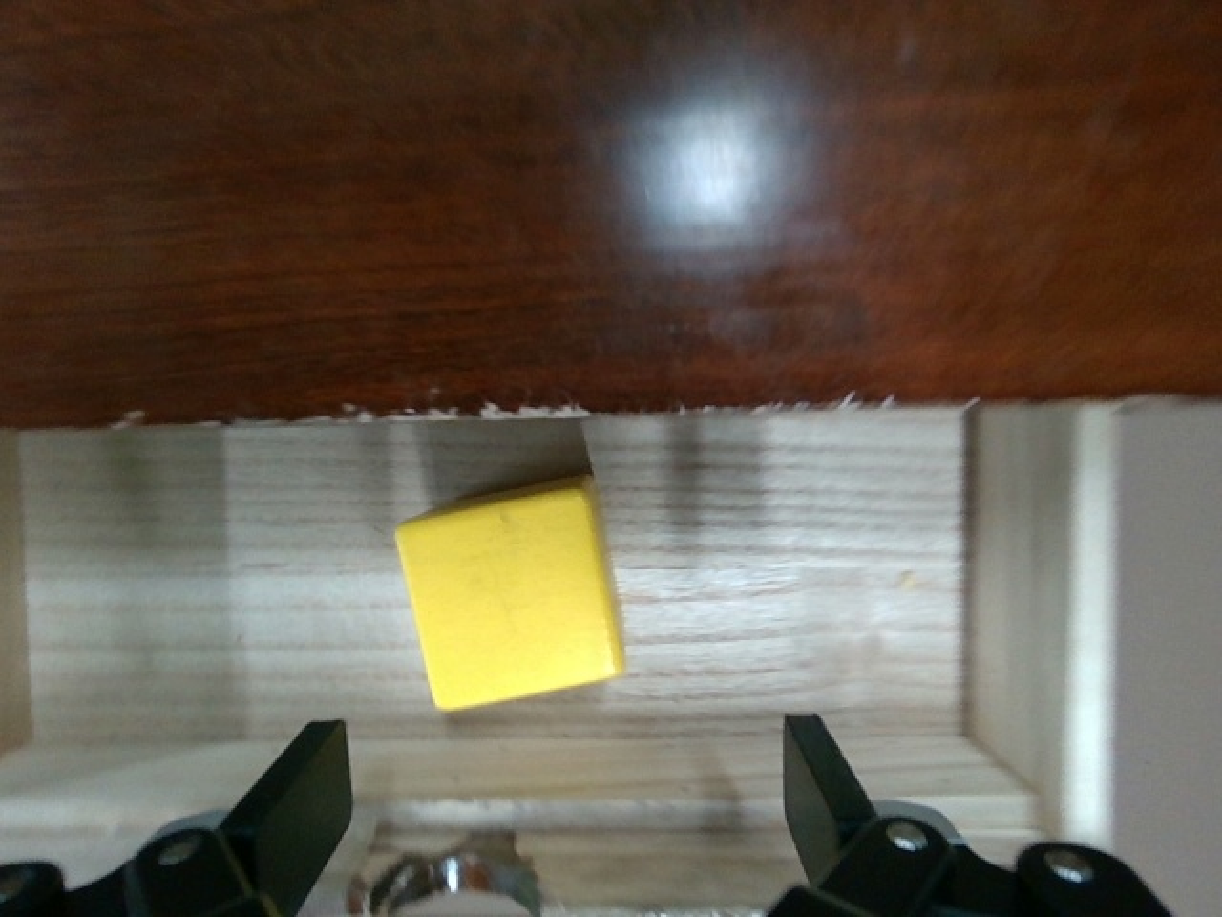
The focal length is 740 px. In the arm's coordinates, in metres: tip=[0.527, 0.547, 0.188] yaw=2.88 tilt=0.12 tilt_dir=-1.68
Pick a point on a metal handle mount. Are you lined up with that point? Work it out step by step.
Metal handle mount: pixel (436, 883)
Where the gripper would land: (572, 703)
Gap right in the image ≈ -0.035 m
Gap up in the image ≈ -0.044 m
Image right, in the arm's axes = (cos(yaw), sin(yaw)) = (cos(2.88), sin(2.88)) = (-0.966, 0.259)
Image up, in the arm's axes = (-sin(yaw), cos(yaw)) = (-0.259, -0.966)
Move = gap right * image right + gap up * image up = -0.035 * (-0.966, 0.259) + (-0.044) * (-0.259, -0.966) = (0.045, 0.033) m
New position = tip + move = (0.527, 0.547) + (0.045, 0.033) = (0.572, 0.580) m
Length of the move = sqrt(0.045^2 + 0.033^2) = 0.056 m
Lined up (within 0.02 m)? 0.056 >= 0.02, so no
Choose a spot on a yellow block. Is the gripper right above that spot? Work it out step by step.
Yellow block: pixel (512, 595)
Where the gripper would land: (572, 703)
Gap right in the image ≈ -0.014 m
Gap up in the image ≈ 0.027 m
Image right, in the arm's axes = (cos(yaw), sin(yaw)) = (cos(2.88), sin(2.88)) = (-0.966, 0.259)
Image up, in the arm's axes = (-sin(yaw), cos(yaw)) = (-0.259, -0.966)
Move = gap right * image right + gap up * image up = -0.014 * (-0.966, 0.259) + 0.027 * (-0.259, -0.966) = (0.007, -0.030) m
New position = tip + move = (0.527, 0.547) + (0.007, -0.030) = (0.534, 0.517) m
Length of the move = sqrt(0.007^2 + (-0.030)^2) = 0.031 m
Lined up (within 0.02 m)? 0.031 >= 0.02, so no
